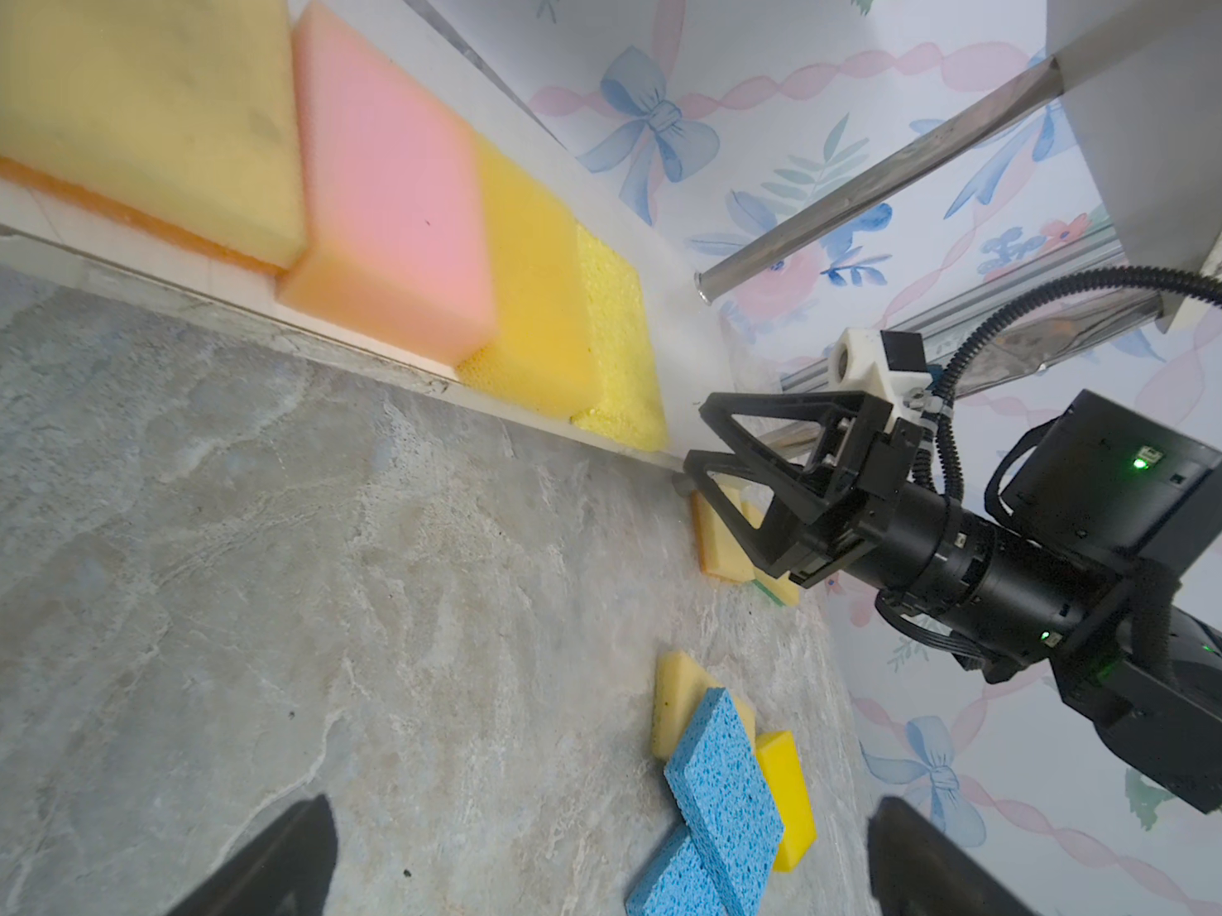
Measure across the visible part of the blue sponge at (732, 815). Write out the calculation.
Physical size ≈ 12.6 cm
Opposite edges: (691, 718), (764, 889)
Size in the image = sqrt((764 - 691)^2 + (889 - 718)^2) = 186 px
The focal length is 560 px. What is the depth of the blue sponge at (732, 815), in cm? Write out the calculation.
Distance = focal length * physical size / size in the image = 560 * 12.6 / 186 = 37.9 cm
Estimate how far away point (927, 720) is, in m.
0.732
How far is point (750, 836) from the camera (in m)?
0.382
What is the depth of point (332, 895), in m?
0.206
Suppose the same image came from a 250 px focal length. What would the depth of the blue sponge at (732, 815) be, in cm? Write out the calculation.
Distance = focal length * physical size / size in the image = 250 * 12.6 / 186 = 16.9 cm
